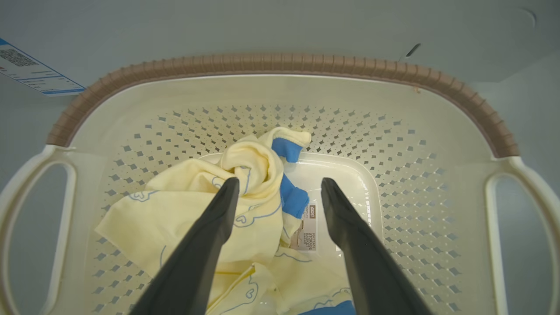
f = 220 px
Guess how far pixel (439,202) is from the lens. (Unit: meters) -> Looks like 0.167 m.
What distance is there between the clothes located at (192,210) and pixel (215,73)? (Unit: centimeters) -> Close to 11.8 cm.
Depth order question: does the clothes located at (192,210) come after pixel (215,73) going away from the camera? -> yes
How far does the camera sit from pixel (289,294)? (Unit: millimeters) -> The camera is 224 mm from pixel (289,294).
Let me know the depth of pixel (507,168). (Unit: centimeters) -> 12.3 cm or so.
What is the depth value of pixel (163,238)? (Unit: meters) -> Roughly 0.182 m from the viewpoint.
